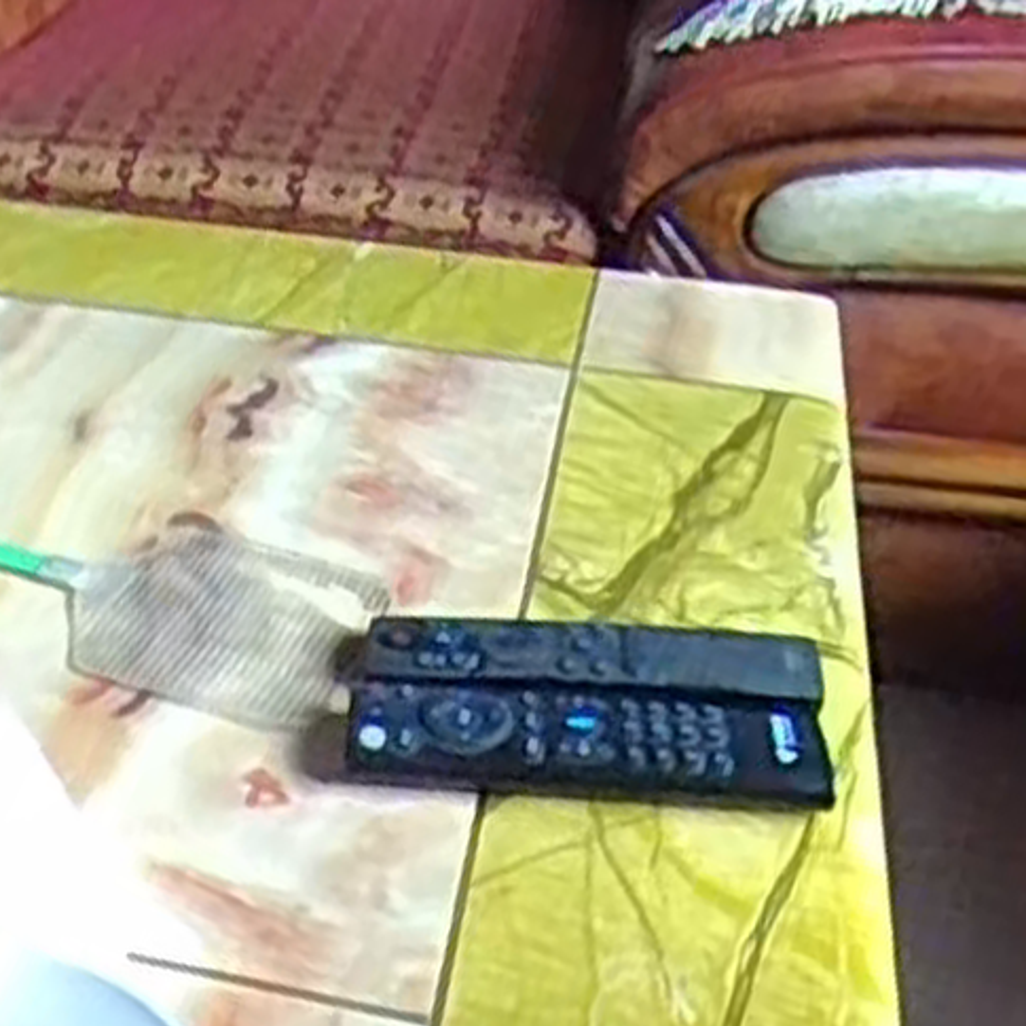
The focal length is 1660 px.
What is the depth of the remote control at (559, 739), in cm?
56.8
